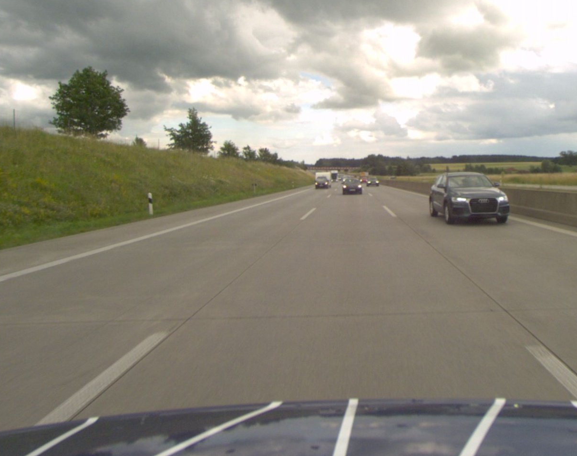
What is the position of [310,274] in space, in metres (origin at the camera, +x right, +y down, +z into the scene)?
(0.45, 0.78, 7.63)

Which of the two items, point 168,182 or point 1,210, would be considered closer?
point 1,210

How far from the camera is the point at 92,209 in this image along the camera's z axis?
22195mm

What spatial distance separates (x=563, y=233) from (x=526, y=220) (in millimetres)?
3236

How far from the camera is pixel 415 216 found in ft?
53.5

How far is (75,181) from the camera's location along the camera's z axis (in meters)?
25.0

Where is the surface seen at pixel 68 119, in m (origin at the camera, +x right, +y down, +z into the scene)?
(-19.76, -10.22, 42.98)

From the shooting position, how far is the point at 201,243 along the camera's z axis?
478 inches

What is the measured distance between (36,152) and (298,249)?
2283 centimetres

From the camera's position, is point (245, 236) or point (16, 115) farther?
point (16, 115)

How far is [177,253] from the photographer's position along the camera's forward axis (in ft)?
34.6

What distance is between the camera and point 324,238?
38.8 ft

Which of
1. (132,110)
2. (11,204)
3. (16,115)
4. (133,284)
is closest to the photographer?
(133,284)

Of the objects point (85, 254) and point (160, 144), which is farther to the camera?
point (160, 144)

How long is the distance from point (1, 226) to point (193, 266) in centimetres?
1137

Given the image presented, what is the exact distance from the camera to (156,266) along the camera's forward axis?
917 cm

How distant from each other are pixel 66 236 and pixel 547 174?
207ft

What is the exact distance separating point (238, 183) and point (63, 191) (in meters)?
28.7

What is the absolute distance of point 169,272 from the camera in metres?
8.70

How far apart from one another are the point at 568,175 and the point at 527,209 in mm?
49826

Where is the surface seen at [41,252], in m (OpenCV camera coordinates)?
(-5.96, 0.51, 12.06)

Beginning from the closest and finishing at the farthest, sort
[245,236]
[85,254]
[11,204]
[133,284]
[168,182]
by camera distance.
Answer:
1. [133,284]
2. [85,254]
3. [245,236]
4. [11,204]
5. [168,182]

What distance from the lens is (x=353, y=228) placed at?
13.7m
